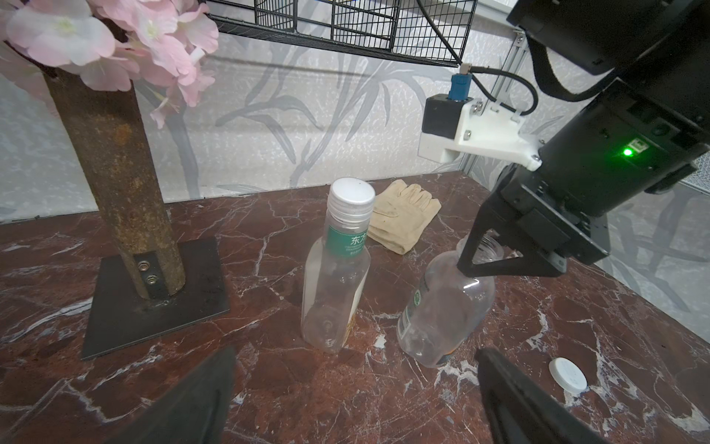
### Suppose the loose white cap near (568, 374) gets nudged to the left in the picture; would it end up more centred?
Yes

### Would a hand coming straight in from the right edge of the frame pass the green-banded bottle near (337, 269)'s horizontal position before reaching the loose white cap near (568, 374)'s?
No

